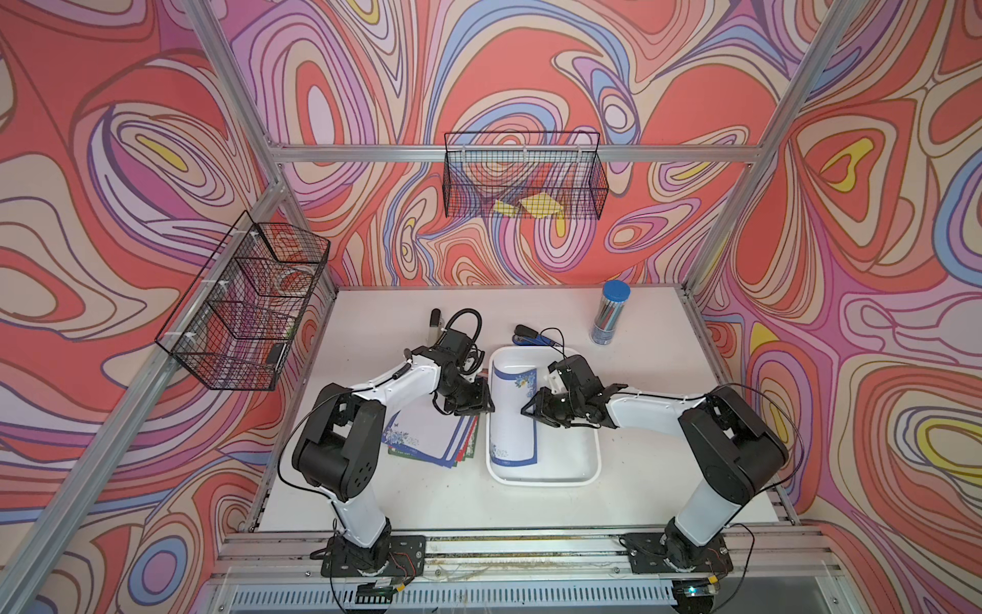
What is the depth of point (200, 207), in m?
0.713
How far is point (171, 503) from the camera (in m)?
0.645
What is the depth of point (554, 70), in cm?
81.1
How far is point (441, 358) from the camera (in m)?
0.681
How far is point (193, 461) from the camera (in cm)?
70.1
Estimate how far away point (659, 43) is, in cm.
77.1
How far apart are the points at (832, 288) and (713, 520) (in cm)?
52.2
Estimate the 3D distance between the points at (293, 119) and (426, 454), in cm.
83.2
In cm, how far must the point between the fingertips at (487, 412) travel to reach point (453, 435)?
10.3
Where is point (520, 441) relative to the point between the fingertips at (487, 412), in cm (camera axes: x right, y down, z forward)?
7.8, 6.6, -1.6
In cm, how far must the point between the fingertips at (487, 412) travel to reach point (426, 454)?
17.3
